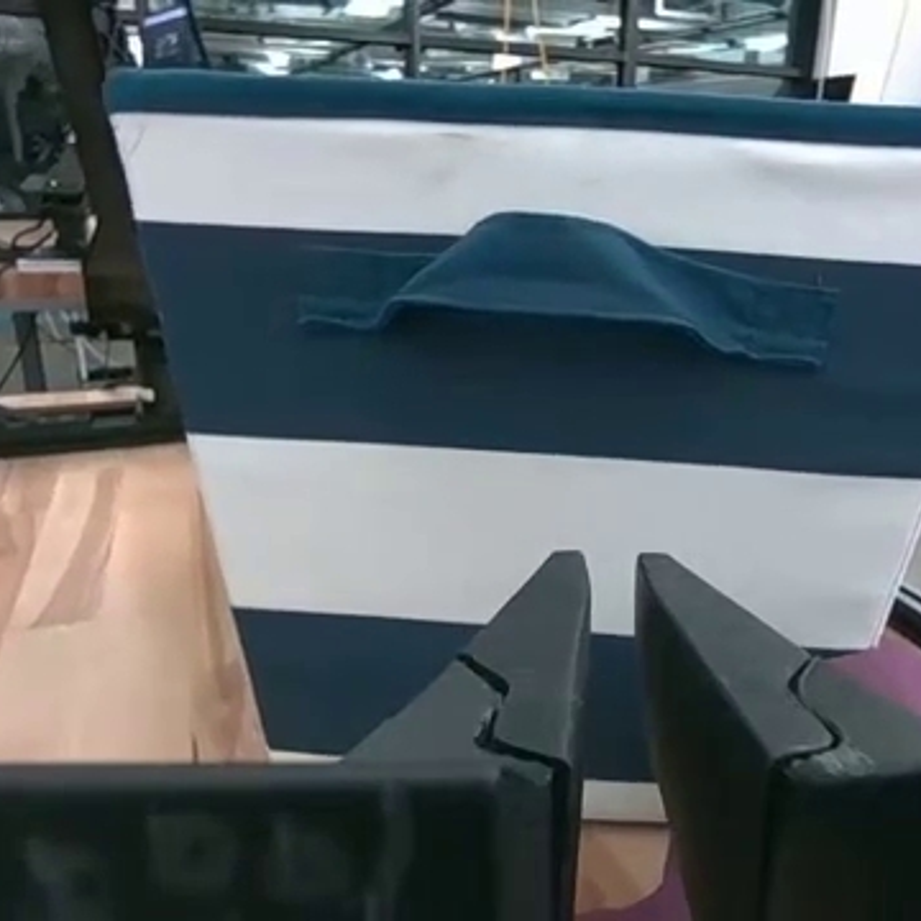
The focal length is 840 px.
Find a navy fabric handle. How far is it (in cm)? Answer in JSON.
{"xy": [571, 272], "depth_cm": 21.0}
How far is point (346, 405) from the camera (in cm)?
25.1
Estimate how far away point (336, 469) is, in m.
0.26
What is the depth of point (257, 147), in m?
0.22
